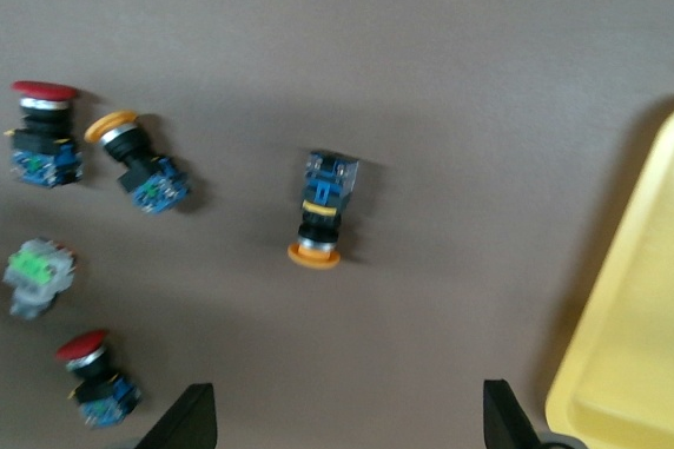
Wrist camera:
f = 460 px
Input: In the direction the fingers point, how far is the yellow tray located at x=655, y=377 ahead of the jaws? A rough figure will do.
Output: 166 mm
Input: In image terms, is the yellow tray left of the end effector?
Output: No
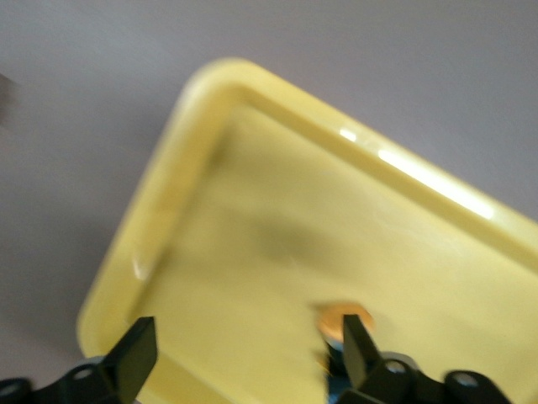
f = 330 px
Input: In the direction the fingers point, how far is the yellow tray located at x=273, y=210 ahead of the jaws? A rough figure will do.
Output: 80 mm
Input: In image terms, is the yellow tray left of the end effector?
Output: No
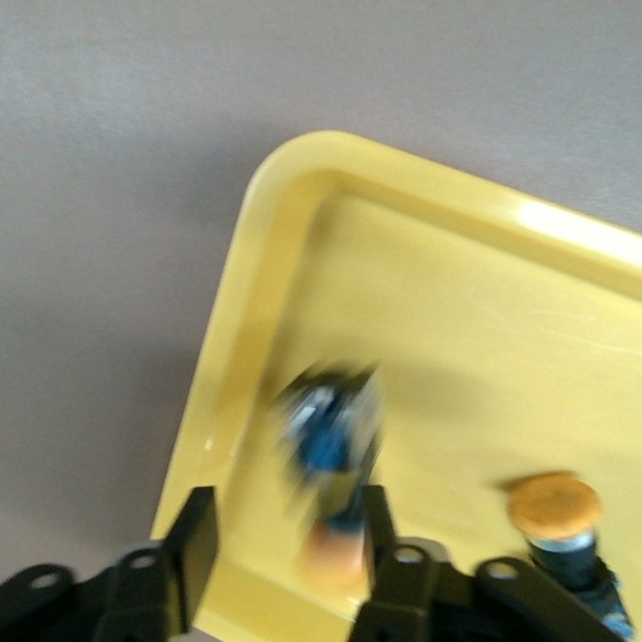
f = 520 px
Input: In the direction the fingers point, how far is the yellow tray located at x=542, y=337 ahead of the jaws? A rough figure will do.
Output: 65 mm
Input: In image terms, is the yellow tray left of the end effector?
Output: No
